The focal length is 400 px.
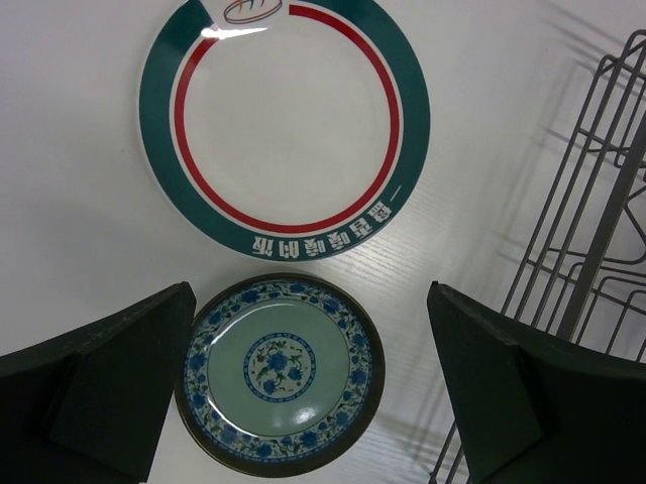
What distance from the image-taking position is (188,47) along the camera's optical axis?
270mm

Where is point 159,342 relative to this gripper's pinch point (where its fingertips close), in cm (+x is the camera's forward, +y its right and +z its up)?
(-3.2, -4.3, -1.1)

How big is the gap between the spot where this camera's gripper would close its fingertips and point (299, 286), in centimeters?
14.0

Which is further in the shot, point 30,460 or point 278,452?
point 278,452

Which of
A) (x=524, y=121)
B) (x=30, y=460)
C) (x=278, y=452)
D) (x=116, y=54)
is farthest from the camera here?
(x=524, y=121)

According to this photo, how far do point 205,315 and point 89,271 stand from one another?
0.281 ft

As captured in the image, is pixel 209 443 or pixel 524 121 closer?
pixel 209 443

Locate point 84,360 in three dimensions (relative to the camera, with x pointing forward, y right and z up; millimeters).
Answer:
(81, -50, -24)

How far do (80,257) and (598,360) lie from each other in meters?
0.296

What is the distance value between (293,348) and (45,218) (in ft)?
0.635

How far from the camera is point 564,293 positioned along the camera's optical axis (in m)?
0.330

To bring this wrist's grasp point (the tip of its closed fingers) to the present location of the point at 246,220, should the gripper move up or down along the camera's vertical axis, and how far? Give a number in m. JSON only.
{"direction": "up", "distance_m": 0.034}

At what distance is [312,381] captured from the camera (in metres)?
0.299

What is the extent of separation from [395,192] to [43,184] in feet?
0.794

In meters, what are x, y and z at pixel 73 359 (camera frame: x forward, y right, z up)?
(0.078, -0.051, -0.023)

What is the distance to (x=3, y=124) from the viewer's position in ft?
0.849

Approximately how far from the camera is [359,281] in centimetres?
30.2

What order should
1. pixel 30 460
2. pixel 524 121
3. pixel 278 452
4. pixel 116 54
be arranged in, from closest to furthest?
pixel 30 460, pixel 116 54, pixel 278 452, pixel 524 121

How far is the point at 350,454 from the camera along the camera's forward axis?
308 mm

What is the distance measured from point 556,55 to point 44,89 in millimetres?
382

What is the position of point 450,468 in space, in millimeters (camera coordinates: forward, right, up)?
(323, 102, -186)

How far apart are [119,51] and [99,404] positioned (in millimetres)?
262

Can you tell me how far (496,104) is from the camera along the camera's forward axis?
312 mm

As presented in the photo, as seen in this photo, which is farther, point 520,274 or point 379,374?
point 520,274

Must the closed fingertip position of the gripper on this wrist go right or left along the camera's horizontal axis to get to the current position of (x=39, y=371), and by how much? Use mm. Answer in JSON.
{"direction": "left", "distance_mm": 44}

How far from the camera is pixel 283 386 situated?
11.65 inches

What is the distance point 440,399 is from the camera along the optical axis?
1.043ft
